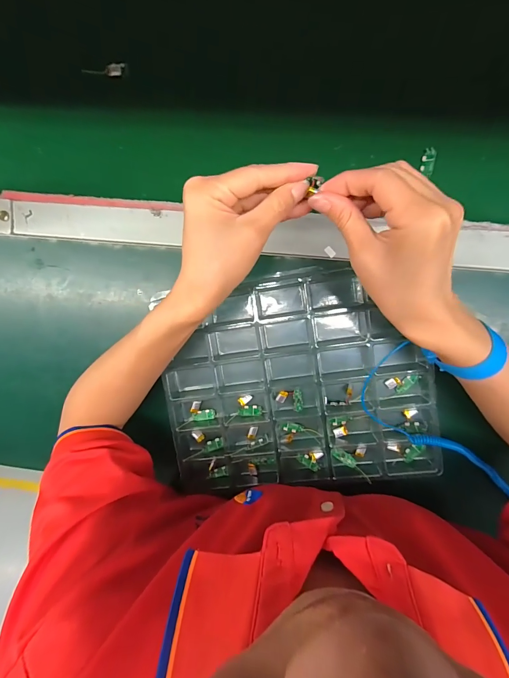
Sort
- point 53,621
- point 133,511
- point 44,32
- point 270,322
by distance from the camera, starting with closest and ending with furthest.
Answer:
point 53,621, point 133,511, point 270,322, point 44,32

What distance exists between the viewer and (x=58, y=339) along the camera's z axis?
40.0 cm

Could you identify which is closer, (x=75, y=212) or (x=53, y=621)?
(x=53, y=621)

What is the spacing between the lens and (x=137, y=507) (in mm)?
285

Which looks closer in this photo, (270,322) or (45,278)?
(270,322)

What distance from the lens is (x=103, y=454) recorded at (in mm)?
292

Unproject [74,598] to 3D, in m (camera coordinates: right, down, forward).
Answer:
(-0.116, 0.168, 0.208)

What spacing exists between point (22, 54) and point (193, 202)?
2.325 ft

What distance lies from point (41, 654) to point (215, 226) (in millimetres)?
278

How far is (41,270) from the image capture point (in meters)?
0.389

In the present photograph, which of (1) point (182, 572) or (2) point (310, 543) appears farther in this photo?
(2) point (310, 543)

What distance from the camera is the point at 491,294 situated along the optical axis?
1.132 feet

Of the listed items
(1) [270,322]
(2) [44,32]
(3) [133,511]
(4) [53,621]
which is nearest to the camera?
(4) [53,621]

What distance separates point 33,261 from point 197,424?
27.8cm

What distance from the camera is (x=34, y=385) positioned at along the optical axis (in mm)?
413

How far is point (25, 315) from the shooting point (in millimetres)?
404

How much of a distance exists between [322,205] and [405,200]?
0.181ft

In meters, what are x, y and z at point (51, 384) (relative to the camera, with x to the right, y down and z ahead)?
(-0.257, 0.057, 0.410)

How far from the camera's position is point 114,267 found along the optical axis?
0.375m

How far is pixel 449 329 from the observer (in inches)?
9.10

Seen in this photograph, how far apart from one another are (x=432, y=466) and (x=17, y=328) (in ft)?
1.713

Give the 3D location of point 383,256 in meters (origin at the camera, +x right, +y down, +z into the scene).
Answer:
(0.084, -0.054, 0.212)

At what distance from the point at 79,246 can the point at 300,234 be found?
0.256 m
